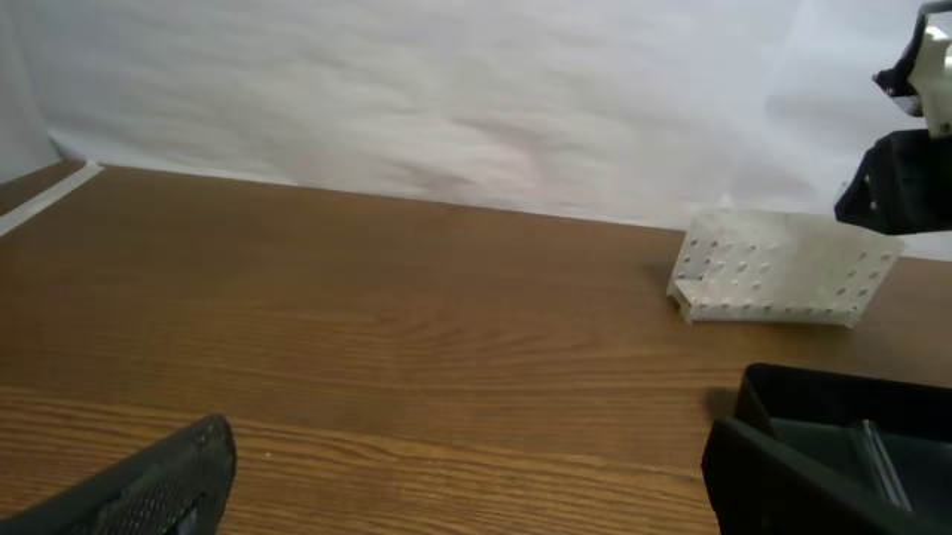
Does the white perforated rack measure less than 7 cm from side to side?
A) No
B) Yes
A) No
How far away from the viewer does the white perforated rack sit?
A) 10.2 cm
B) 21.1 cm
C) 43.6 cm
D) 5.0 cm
C) 43.6 cm
